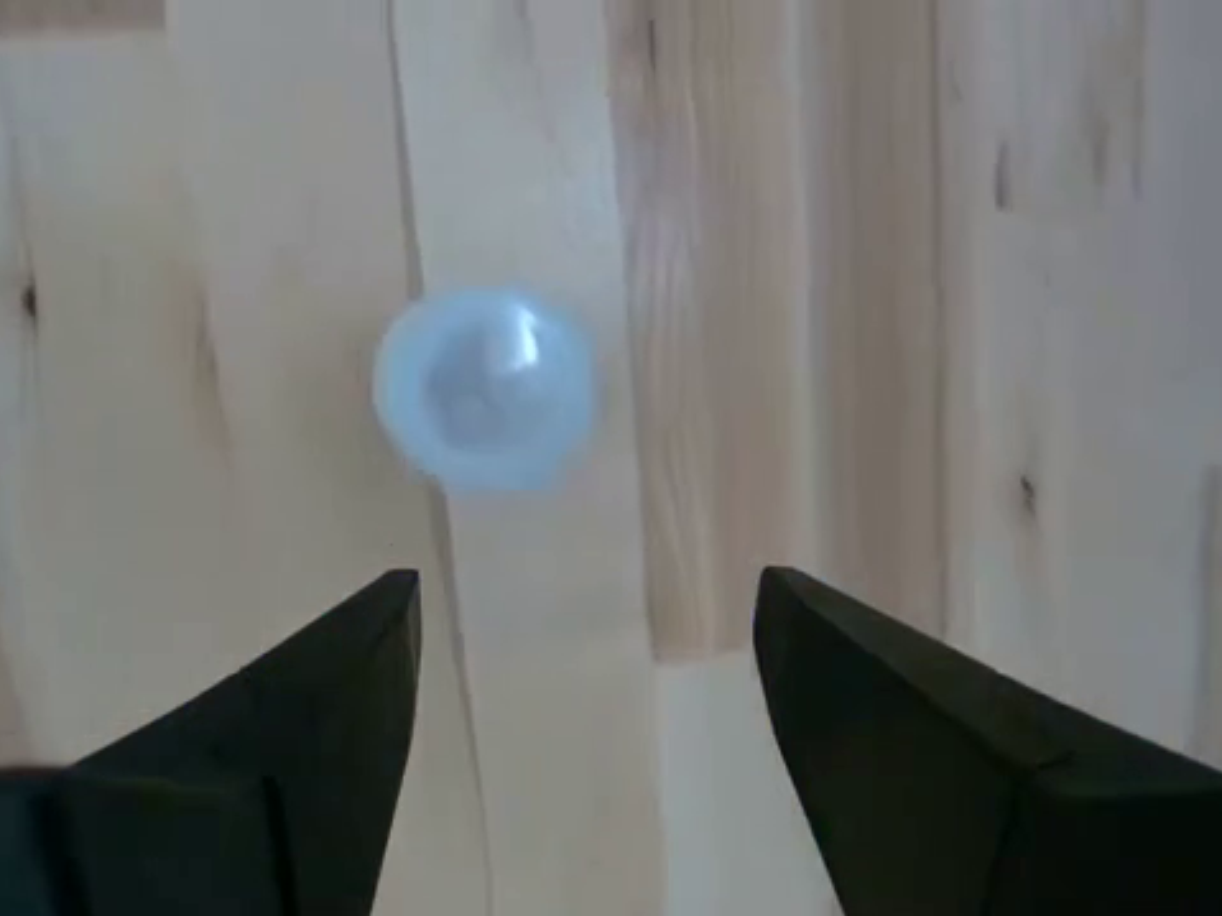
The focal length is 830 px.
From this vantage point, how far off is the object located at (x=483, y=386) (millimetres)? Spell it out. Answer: One hundred twenty millimetres.
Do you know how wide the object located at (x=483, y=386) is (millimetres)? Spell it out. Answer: Thirty-three millimetres.
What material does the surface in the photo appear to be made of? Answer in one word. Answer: Wood
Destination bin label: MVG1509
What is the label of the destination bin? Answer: The destination bin's label is MVG1509.
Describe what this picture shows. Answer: A pale, bluish-white round object sits on a light surface with visible grain, with two dark gripper fingers reaching in from the bottom of the view.
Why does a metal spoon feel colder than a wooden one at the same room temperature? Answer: Metal conducts heat away from your hand faster than wood does.
